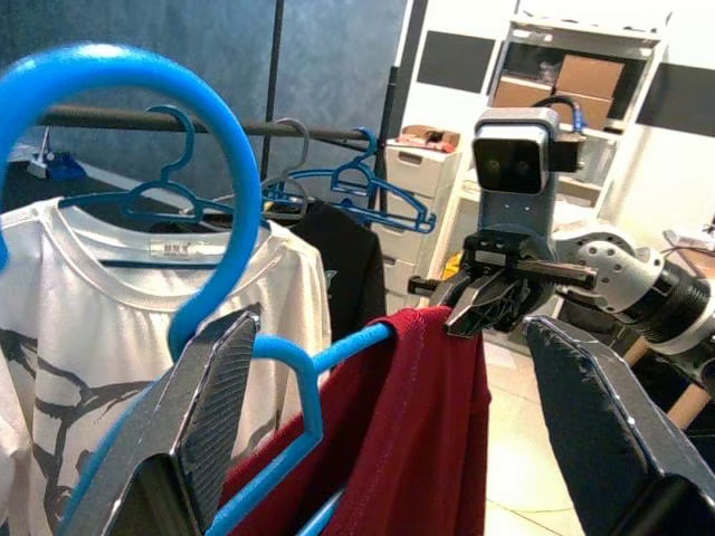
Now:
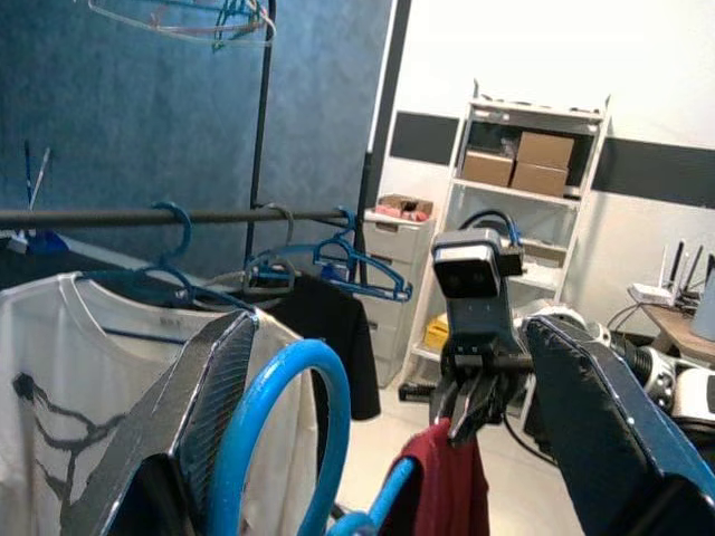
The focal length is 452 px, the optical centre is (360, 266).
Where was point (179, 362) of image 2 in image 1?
on the gripper
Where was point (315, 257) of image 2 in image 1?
[333, 183]
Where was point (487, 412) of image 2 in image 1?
moved
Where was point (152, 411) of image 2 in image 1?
on the gripper
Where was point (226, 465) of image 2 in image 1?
on the gripper
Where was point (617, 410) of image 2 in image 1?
on the gripper
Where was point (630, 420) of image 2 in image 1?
on the gripper
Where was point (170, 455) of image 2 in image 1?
on the gripper
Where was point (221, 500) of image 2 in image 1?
on the gripper
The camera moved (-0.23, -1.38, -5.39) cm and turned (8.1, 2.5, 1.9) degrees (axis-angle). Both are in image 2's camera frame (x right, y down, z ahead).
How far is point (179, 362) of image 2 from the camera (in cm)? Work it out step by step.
In image 1: it moves with the camera, so can't triangulate
Depth by eye ≈ 8.3 cm
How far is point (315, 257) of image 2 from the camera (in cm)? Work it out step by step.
In image 1: (333, 183)
Lens distortion: small
Without the rotation = (333, 183) rotated by (-8.1, -2.5, -1.9) degrees = (312, 249)
Shift in y = 249 - 257 = -8 px, too small to triangulate
Depth by eye ≈ 90.5 cm
